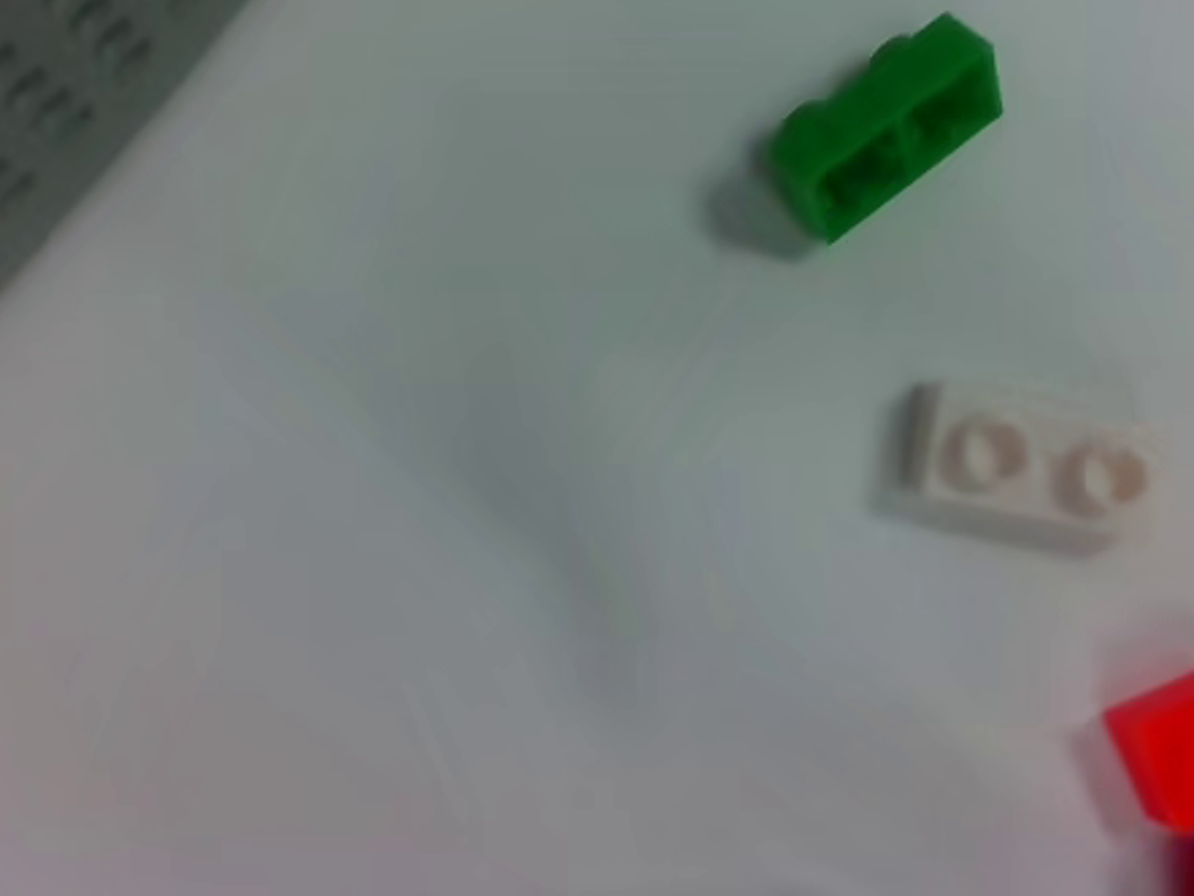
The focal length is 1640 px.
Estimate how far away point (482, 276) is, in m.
0.227
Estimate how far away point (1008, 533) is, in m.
0.227
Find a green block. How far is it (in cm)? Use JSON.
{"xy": [887, 125], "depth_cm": 22.0}
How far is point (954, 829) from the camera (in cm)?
22.2
